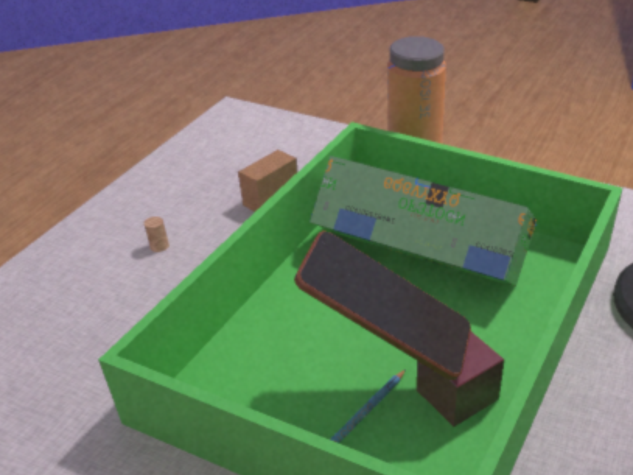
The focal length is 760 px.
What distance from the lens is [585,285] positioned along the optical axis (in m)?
0.661

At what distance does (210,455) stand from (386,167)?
1.292 ft

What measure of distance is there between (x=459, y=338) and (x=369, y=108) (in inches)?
90.30

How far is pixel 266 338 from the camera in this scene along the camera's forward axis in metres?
0.690

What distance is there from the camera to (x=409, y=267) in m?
0.758

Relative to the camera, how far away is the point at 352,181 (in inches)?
29.28

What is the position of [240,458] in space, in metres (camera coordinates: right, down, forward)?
(-0.056, 0.163, 0.562)

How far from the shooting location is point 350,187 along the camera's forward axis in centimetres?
74.3

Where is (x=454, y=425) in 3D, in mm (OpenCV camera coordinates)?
(110, 150, 592)

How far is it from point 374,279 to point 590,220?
0.286 meters

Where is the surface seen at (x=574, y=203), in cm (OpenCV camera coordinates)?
(25.9, -3.5, 74.8)

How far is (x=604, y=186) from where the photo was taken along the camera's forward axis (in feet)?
2.378

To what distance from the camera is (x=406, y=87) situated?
2.677ft

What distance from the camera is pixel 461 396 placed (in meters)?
0.573

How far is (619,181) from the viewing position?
2.347 m
